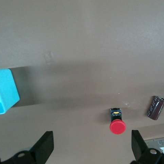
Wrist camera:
Does the red button located at (117,127) appear on the left or right relative to the tool tip?
=> right
In this picture, how far from the camera is the red button located at (117,127) in cm? Just the number.
=> 31.2
